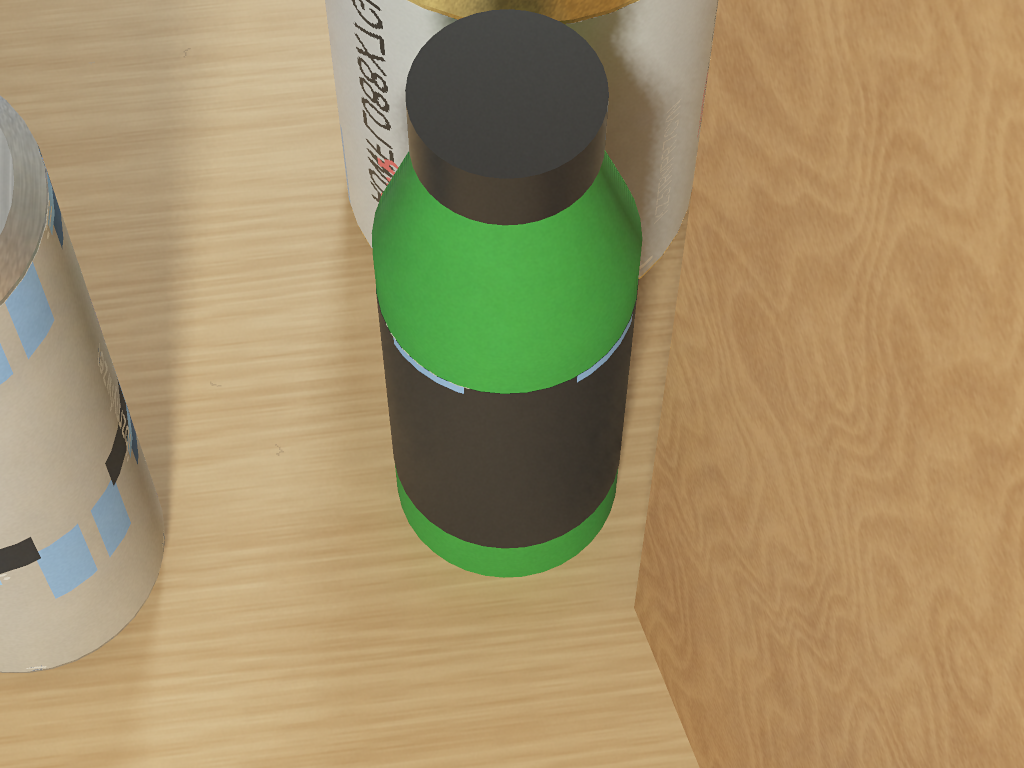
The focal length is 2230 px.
### Find the depth of the bottle at 506,295. I need it in centimetres.
Approximately 34.6 centimetres

### Range to the surface at 124,17 in centimetres?
Approximately 49.9 centimetres

### which is deeper the surface at 697,252 or the surface at 12,561
The surface at 12,561

### What's the distance to the surface at 78,455 from the camera position in centimetres?
Approximately 36.8 centimetres

